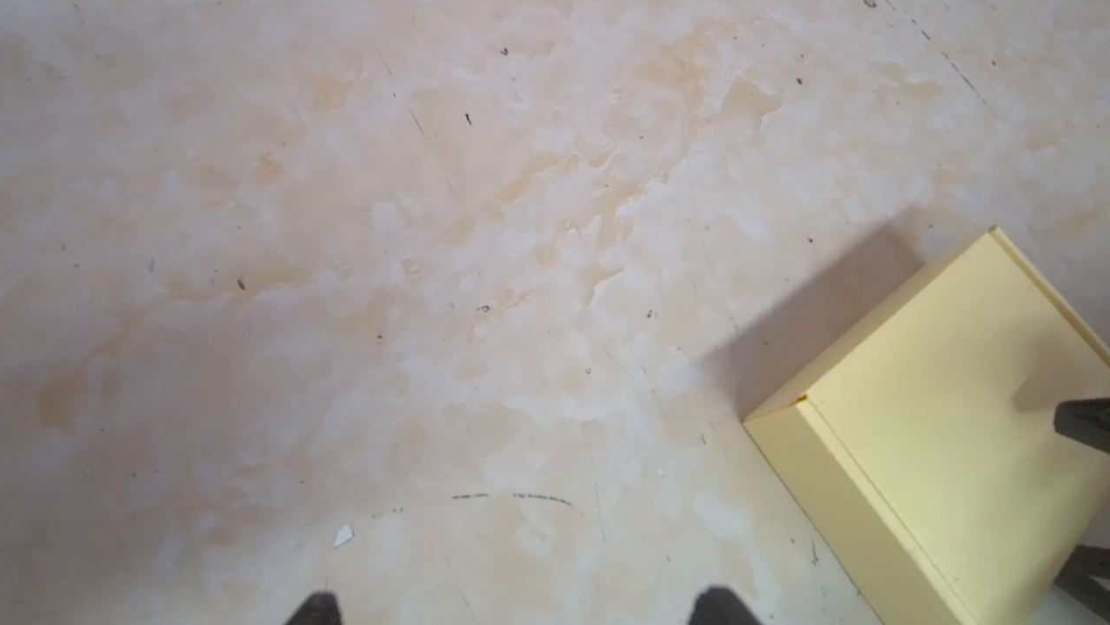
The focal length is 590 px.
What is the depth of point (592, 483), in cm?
24.1
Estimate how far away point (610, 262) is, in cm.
28.2
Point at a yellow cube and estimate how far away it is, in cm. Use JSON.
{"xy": [907, 439], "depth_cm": 22.7}
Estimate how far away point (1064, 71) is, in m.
0.41
